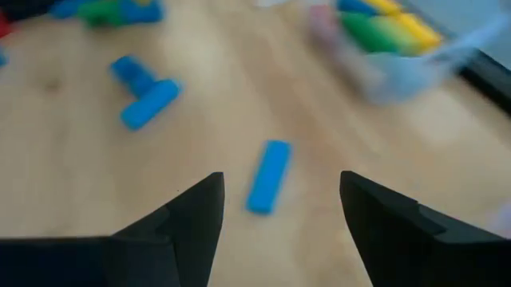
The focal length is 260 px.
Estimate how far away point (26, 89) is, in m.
0.364
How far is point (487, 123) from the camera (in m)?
0.286
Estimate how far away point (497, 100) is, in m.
0.295
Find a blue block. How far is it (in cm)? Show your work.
Pixel: (275, 159)
Edges: (257, 212), (281, 141)
Apparent size = √((281 - 257)² + (212 - 141)²) = 75 px
True size ≈ 7.8 cm
Depth = focal length · true size / apparent size = 260 · 7.8 / 75 = 27.0 cm
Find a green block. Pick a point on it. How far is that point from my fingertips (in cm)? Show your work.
Where the fingertips would meet: pixel (280, 187), depth ≈ 10.9 cm
Green block: pixel (373, 40), depth ≈ 29.0 cm
Ahead = object depth - fingertip depth = 29.0 - 10.9 = 18.1 cm
Right of the fingertips ≈ 12.2 cm
Down from the fingertips ≈ -13.4 cm
Straight-line distance = √(ahead² + right² + down²) = √(18.1² + 12.2² + (-13.4)²) = 25.6 cm
